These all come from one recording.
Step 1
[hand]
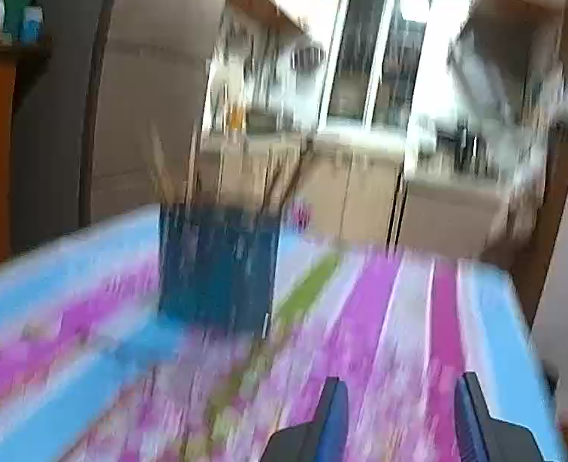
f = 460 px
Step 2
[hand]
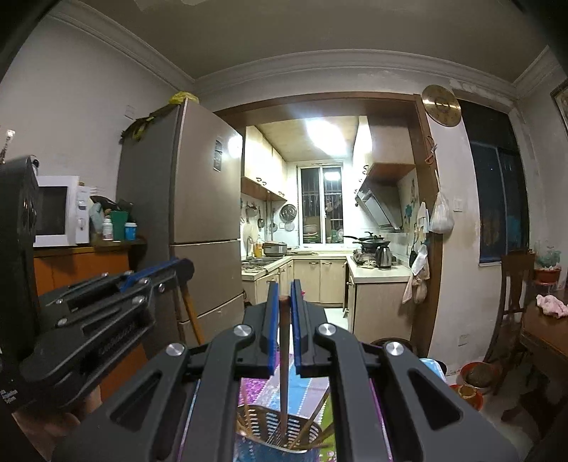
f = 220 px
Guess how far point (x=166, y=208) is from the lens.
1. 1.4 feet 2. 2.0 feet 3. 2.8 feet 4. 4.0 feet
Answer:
3. 2.8 feet
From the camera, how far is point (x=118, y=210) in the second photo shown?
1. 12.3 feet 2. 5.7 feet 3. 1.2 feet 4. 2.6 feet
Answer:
4. 2.6 feet
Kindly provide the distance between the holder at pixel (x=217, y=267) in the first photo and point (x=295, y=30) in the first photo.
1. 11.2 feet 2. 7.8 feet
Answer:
1. 11.2 feet
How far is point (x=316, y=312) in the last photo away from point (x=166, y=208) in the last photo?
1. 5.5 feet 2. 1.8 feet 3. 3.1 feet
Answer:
3. 3.1 feet
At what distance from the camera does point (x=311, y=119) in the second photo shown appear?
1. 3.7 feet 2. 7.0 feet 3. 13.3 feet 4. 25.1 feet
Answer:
2. 7.0 feet
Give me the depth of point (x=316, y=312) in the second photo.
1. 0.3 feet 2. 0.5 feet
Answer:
1. 0.3 feet
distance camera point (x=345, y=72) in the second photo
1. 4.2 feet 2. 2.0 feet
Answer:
1. 4.2 feet
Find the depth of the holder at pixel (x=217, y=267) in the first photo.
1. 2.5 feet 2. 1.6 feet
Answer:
2. 1.6 feet
